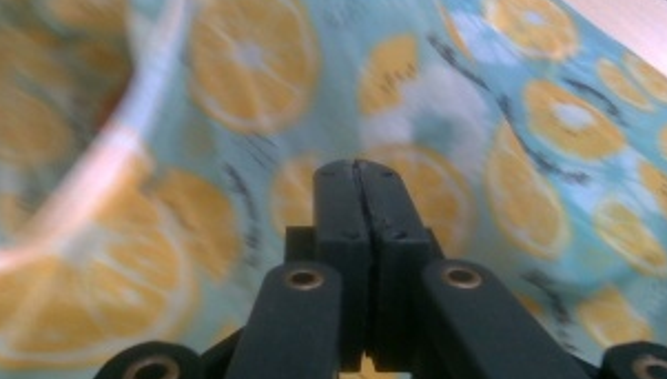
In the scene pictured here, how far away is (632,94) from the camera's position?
0.236m

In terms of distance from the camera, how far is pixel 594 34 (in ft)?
0.839

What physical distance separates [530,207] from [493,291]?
0.407 ft

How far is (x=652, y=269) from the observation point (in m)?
0.182

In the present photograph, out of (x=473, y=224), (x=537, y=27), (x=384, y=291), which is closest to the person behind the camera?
(x=384, y=291)

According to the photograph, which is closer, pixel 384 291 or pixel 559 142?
pixel 384 291

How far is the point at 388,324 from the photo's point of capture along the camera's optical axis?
3.08 inches

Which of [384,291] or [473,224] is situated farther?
[473,224]

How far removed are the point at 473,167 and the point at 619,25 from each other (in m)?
0.259

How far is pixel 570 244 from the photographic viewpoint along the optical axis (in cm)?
17.8

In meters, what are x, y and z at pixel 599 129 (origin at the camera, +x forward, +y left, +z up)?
(0.208, -0.112, 0.026)

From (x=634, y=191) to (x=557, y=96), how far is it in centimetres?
5.1

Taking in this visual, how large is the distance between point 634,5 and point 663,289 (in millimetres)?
282

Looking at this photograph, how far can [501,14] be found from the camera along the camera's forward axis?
247 millimetres

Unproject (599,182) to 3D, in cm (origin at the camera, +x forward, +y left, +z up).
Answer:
(19.5, -10.4, 0.3)

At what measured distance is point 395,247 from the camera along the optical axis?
0.076 m

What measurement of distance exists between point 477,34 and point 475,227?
0.100 meters

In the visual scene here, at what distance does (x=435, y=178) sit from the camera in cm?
18.2

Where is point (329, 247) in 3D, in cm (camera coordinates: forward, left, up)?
(7.6, 0.1, -0.9)

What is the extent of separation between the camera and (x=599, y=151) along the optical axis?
7.97 inches

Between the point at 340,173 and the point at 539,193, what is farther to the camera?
the point at 539,193

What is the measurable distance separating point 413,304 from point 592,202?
14.3 centimetres

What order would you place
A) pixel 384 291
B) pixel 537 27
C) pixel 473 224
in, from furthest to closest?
1. pixel 537 27
2. pixel 473 224
3. pixel 384 291
